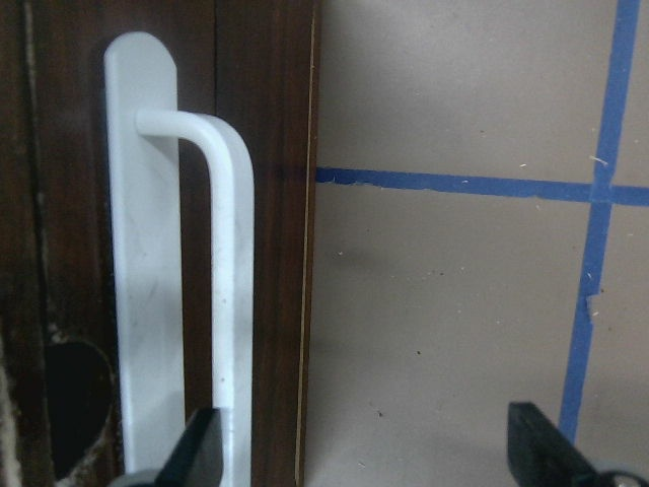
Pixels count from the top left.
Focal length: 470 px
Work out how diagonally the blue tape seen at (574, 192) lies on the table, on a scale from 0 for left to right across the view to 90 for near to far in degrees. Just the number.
3
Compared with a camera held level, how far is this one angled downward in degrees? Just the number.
68
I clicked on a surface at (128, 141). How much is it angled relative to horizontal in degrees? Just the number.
83
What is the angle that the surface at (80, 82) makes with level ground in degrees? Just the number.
90
